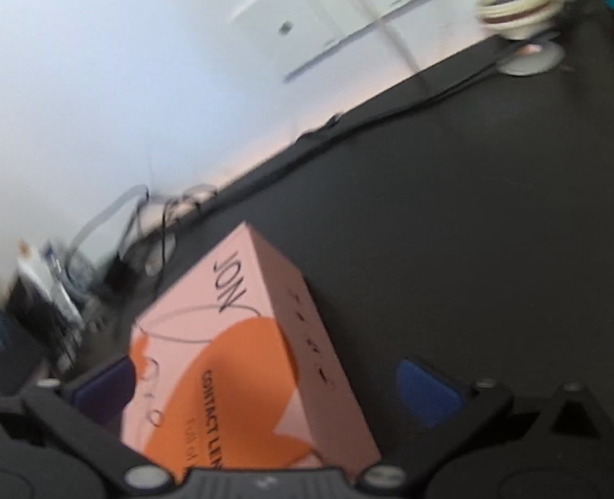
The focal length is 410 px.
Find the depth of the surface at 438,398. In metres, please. Roughly 0.100 metres from the viewpoint.
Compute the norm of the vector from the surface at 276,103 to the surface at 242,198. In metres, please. It's about 0.119 metres.
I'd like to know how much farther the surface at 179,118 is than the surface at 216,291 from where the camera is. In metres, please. Approximately 0.271 metres.
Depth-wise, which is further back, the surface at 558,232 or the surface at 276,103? That would be the surface at 276,103.
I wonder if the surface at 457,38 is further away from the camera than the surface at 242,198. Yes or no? No
